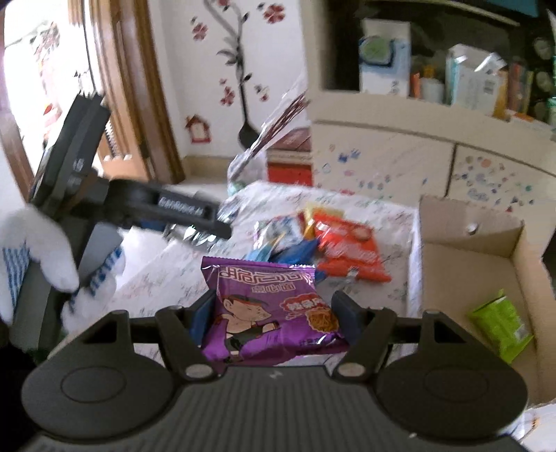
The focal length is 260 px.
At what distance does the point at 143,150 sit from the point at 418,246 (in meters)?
1.443

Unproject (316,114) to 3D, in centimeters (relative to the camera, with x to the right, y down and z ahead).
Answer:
(7.5, -21.4, 42.6)

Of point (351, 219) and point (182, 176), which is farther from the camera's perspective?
point (182, 176)

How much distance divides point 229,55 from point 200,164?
2.037 feet

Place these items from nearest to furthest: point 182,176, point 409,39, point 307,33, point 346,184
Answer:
point 409,39, point 307,33, point 346,184, point 182,176

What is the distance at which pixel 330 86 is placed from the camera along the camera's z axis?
1.437ft

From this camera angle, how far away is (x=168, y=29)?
0.908 m

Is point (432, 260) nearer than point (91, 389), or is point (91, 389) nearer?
point (91, 389)

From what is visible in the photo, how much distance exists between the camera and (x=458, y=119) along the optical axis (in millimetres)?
300

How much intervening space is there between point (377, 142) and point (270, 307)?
0.385 metres

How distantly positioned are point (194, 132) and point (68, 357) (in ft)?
4.500

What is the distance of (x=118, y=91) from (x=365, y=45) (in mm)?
1338

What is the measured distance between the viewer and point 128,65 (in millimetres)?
984

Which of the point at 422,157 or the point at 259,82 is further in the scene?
the point at 259,82

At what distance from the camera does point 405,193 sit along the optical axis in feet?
1.387

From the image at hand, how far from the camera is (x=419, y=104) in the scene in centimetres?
32.5

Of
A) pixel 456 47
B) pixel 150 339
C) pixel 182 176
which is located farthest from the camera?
pixel 182 176

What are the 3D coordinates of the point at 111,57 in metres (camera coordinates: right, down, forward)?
(-0.886, -0.956, 0.946)

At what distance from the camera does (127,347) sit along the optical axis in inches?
2.41

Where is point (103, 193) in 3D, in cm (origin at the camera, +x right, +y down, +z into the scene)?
(-11.1, -2.6, 14.0)

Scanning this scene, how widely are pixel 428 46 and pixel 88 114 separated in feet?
1.723

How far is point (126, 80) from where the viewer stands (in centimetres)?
103.2

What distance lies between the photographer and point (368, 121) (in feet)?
1.269
